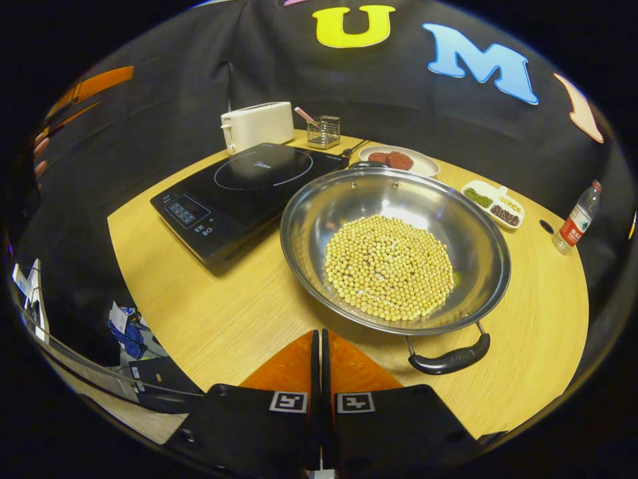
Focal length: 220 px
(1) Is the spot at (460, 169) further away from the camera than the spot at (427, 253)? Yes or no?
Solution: yes
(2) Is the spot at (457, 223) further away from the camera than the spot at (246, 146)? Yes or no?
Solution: no
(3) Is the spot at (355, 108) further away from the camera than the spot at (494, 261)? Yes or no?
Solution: yes
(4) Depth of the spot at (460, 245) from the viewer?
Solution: 0.252 m
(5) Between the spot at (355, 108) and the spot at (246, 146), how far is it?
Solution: 0.439 m
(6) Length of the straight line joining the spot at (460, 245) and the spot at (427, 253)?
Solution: 0.052 m
